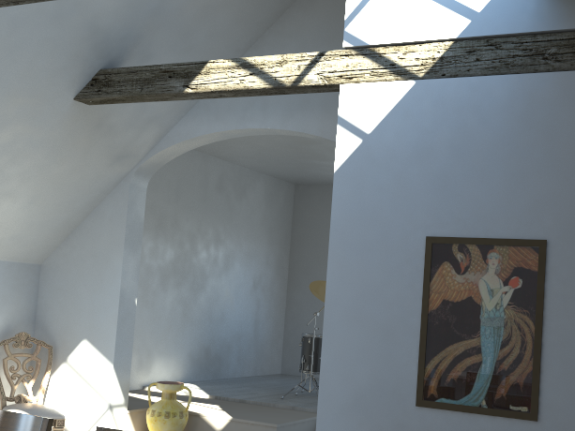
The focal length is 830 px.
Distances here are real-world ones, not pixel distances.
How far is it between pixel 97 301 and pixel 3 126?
2.12 meters

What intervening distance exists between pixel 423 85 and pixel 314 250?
7.56m

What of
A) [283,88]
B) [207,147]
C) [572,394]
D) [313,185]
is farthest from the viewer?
[313,185]

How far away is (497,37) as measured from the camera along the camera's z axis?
5.14 metres

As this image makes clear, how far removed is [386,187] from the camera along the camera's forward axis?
5314 mm

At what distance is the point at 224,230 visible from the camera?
11272mm

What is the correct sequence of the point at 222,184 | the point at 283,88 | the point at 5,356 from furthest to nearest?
the point at 222,184 > the point at 5,356 > the point at 283,88

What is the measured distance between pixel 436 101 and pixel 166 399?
422 centimetres

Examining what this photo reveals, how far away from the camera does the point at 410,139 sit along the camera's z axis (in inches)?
208

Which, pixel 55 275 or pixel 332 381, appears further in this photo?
pixel 55 275

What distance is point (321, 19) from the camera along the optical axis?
718 centimetres

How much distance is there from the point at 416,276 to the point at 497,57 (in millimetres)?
1440

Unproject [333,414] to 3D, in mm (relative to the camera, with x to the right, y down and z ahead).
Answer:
(295, 1278, 5289)

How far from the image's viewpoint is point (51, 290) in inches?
324

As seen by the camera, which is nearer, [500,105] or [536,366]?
[536,366]

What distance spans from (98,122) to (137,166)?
0.89m

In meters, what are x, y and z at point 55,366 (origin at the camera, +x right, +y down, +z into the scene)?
(-2.24, 1.47, 8.09)

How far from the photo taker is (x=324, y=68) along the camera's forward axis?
5662 millimetres

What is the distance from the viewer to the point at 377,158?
5.37 meters

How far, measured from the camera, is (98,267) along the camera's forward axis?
800 cm

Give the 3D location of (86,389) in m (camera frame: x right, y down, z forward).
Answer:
(-1.89, 1.64, 7.88)

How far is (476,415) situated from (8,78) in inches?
159

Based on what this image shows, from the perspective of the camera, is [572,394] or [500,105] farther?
[500,105]
